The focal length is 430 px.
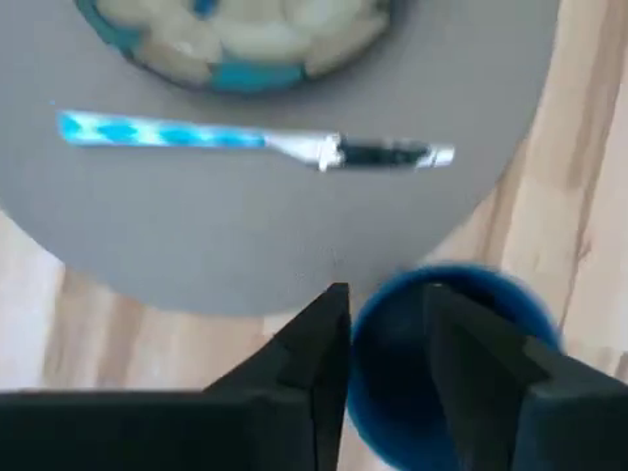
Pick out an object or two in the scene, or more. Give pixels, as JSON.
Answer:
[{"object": "cup", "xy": [393, 360]}]

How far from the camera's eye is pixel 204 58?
24.1cm

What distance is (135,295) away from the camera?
26.2 centimetres

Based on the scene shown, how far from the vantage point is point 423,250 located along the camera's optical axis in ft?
0.79

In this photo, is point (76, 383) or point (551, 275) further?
point (76, 383)

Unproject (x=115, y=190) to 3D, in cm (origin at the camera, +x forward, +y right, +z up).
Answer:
(26.4, -11.9, 2.7)

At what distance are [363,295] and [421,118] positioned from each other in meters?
0.11

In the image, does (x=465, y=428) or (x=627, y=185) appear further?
(x=627, y=185)

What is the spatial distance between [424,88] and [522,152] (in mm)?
68

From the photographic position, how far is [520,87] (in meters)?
0.24

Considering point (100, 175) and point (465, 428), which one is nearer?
point (465, 428)

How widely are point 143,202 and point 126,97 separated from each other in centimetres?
6.4

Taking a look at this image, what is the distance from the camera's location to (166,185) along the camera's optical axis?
0.854ft

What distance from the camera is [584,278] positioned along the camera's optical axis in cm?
23.1

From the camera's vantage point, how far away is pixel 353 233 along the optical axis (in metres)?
0.25

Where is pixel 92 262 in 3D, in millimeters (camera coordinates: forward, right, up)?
(265, -133, -16)

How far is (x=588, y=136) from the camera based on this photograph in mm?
232

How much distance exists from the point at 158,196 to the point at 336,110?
11.8cm
